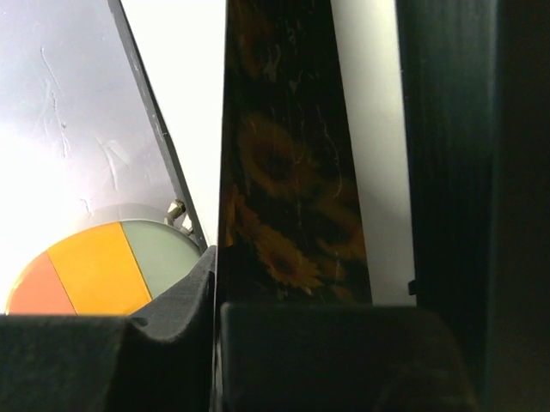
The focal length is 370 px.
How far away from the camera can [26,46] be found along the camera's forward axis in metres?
0.508

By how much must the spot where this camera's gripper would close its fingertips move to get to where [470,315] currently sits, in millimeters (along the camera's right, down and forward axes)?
(62, 3, -68)

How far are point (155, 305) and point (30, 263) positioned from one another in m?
0.371

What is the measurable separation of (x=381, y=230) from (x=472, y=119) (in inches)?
1.82

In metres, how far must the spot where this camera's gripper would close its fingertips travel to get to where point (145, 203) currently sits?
0.530

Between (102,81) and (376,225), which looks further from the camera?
(102,81)

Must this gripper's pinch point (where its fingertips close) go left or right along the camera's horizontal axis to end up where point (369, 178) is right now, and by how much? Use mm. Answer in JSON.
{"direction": "right", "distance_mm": 47}

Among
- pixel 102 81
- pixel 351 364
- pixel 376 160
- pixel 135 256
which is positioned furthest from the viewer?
pixel 102 81

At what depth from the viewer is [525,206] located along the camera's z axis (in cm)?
6.9

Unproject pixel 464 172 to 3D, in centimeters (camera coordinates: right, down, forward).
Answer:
(3.3, -0.6, 6.9)

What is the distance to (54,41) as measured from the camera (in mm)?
522

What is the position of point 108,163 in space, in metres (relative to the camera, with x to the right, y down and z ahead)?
(-0.275, -0.070, 0.593)

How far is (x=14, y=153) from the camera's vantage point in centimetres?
53.0

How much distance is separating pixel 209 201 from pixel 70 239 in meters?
0.172

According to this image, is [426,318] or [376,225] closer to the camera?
[426,318]

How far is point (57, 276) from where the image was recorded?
0.377 m

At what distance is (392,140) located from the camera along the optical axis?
8.9 centimetres

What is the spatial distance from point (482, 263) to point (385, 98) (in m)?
0.040

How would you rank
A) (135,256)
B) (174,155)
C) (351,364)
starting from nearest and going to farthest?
(351,364) → (174,155) → (135,256)

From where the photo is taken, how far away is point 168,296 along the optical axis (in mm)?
90

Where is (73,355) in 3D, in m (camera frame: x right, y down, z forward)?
(-0.017, 0.013, 0.029)

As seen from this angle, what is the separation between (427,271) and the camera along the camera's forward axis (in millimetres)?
86

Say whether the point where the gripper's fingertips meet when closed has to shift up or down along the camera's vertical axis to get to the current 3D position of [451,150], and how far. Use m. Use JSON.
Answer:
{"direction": "up", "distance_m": 0.029}

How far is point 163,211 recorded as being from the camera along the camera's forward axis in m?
0.652

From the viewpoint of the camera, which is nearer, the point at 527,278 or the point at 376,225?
the point at 527,278

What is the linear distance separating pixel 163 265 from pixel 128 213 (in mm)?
248

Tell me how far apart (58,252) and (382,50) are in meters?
0.397
